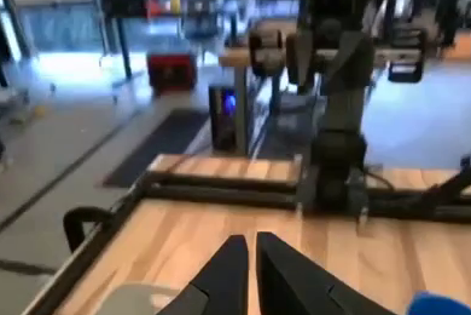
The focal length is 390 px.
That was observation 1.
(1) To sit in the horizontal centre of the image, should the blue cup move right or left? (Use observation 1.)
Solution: Left.
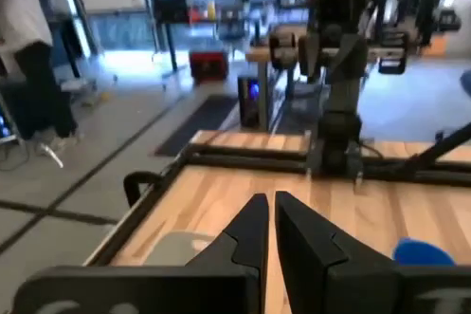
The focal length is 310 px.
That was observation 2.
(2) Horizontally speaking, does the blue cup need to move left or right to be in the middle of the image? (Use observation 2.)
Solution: Left.
